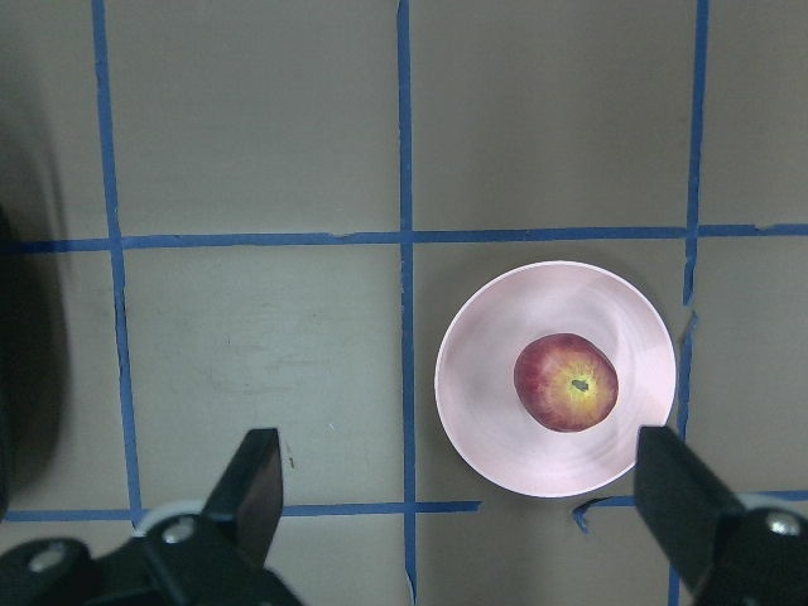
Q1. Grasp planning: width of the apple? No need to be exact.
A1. 8 cm.

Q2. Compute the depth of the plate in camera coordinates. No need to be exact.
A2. 50 cm.

